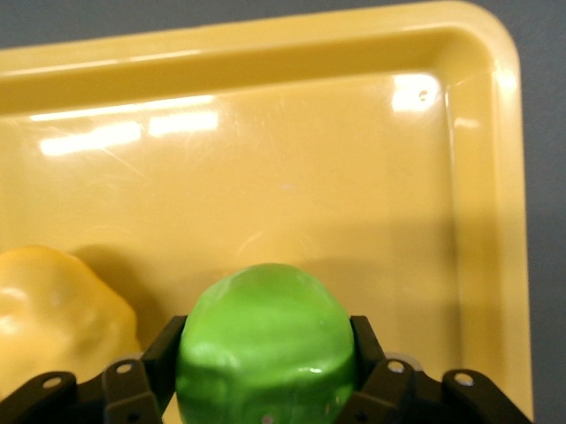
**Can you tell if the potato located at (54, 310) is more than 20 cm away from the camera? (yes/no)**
no

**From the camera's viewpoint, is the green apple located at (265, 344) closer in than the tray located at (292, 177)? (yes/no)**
yes

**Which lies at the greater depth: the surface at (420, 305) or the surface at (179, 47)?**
the surface at (420, 305)

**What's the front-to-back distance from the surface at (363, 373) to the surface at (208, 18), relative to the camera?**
7.7 cm

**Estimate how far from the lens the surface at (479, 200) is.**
18.8 cm

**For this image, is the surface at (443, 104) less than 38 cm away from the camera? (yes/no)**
yes

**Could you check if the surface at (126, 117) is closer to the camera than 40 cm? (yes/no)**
yes

